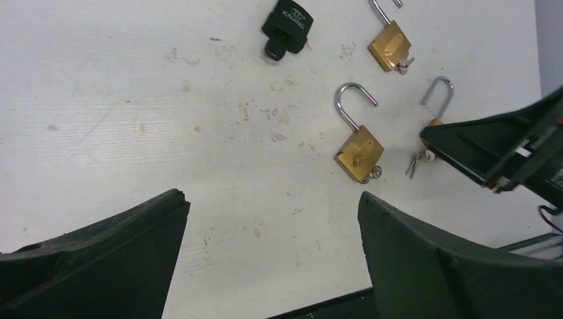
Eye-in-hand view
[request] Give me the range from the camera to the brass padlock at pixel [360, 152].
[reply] About 40.2 centimetres
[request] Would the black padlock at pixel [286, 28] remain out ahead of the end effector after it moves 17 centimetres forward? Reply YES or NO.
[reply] YES
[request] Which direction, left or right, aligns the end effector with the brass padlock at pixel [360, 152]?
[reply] Right
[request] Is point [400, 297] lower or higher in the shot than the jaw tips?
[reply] Lower
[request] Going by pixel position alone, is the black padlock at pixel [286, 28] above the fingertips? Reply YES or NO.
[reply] YES
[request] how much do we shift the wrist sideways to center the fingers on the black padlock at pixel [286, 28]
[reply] Right 1.0 centimetres
